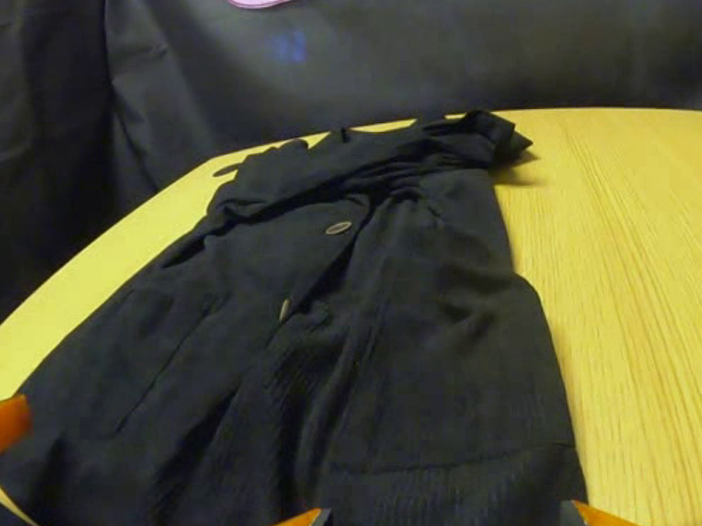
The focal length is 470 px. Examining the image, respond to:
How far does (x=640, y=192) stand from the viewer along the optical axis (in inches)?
13.16

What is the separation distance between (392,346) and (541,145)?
0.40 metres

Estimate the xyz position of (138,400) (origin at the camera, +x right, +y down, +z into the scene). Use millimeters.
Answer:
(-127, 81, 241)

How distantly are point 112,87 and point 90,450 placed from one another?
1.07m

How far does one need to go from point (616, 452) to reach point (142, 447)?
0.21 metres

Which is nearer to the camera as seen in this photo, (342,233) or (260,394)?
(260,394)

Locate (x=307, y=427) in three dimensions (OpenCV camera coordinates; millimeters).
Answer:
(-20, 76, 184)

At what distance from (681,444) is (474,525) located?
0.297ft

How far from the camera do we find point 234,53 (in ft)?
2.93

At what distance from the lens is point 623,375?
173mm

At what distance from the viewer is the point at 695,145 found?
1.387ft

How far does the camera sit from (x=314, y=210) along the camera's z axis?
0.41 metres

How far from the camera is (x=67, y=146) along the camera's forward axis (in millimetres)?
898

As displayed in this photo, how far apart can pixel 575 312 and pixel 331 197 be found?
254 millimetres

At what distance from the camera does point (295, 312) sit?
26.2 cm

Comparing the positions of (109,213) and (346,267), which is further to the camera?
(109,213)

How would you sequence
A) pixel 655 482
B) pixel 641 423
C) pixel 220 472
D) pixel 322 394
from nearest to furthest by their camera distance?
1. pixel 655 482
2. pixel 641 423
3. pixel 220 472
4. pixel 322 394

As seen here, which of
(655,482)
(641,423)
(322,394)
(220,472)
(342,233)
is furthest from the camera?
(342,233)

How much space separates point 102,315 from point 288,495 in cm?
26.8

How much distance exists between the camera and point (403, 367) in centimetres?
20.4

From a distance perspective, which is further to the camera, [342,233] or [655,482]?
[342,233]

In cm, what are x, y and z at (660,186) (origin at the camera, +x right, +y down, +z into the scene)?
(25.7, -9.0, 33.7)

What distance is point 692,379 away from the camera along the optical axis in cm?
15.7
